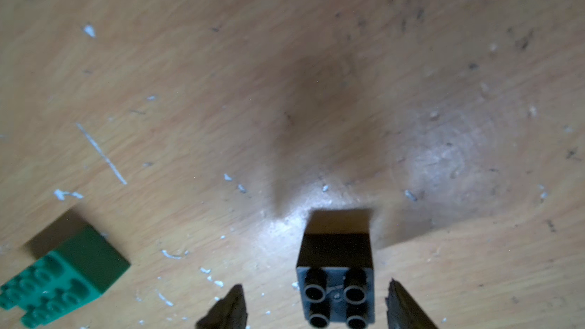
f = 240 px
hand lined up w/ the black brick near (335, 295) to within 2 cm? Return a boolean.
true
